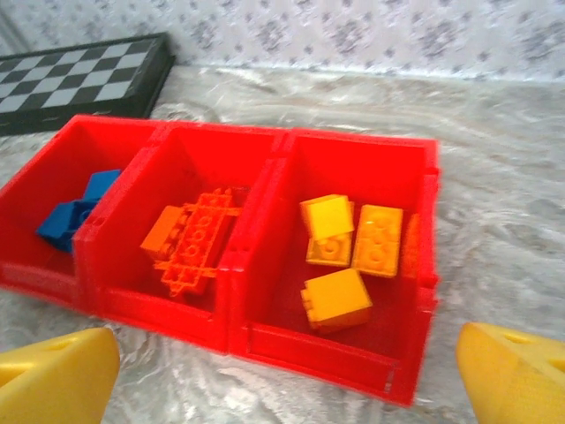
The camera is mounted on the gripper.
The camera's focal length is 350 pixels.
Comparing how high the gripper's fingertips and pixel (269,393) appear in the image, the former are higher.
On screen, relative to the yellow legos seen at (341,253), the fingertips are lower.
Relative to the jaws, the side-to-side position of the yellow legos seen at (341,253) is 4.6 centimetres right.
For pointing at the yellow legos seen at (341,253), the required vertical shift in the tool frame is down.
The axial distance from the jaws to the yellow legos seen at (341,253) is 16.7 centimetres.
